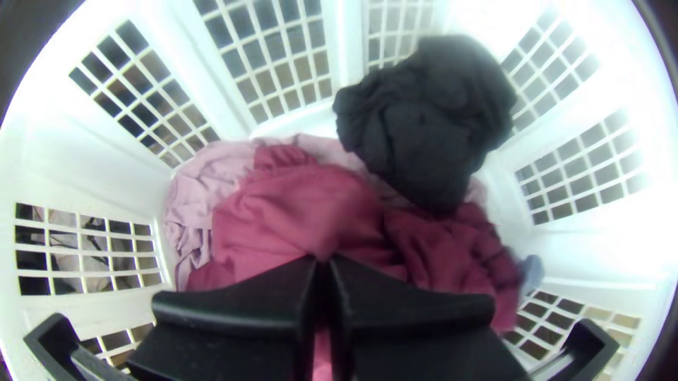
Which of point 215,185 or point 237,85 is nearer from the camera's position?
point 237,85

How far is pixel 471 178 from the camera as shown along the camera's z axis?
0.271 m

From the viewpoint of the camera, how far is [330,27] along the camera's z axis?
0.641ft

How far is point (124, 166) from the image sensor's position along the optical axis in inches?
8.27

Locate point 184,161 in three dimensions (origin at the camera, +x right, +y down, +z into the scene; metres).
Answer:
(-0.175, -0.044, 0.275)

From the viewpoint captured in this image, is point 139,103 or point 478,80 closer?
point 139,103

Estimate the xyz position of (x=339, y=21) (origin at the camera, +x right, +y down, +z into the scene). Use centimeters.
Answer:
(1.7, -16.4, 18.7)

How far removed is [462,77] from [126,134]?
0.368 m

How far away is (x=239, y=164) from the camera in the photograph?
275mm

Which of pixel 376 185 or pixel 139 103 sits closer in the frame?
pixel 139 103

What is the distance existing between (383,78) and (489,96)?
12.7 cm

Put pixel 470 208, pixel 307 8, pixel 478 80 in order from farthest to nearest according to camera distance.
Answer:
pixel 470 208, pixel 478 80, pixel 307 8

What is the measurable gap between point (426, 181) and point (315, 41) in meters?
0.185

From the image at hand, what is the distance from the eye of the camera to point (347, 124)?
278 mm

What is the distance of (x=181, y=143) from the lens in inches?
9.81

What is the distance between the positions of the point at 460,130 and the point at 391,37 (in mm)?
127

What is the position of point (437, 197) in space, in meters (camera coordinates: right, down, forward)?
(0.127, 0.002, 0.246)

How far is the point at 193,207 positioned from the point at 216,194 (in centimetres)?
3.5

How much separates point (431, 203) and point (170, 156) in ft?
1.022

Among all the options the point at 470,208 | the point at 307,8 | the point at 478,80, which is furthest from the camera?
the point at 470,208

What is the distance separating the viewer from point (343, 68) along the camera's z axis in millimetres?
245

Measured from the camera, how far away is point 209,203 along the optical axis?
26.4 cm

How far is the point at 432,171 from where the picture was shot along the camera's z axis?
24.1 centimetres
